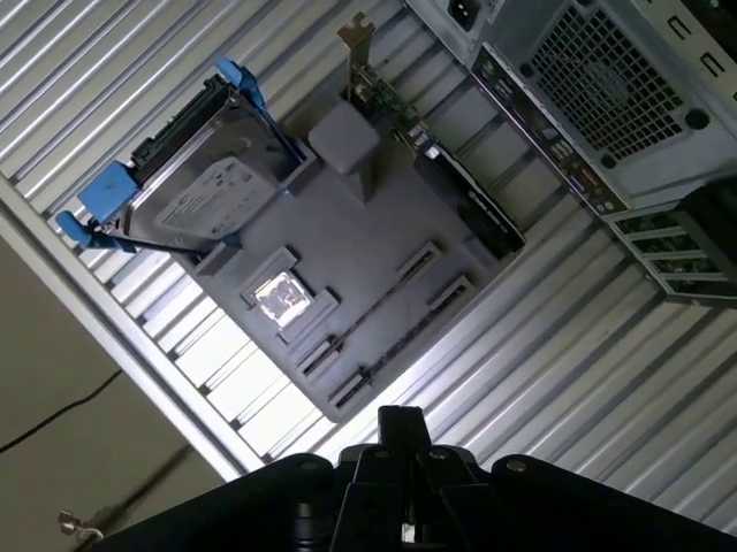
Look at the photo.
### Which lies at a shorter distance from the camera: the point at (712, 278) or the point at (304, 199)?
The point at (712, 278)

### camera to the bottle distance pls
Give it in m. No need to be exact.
I don't see any bottle in this image.

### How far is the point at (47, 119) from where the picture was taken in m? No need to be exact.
0.38 meters

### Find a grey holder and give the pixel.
(380, 230)

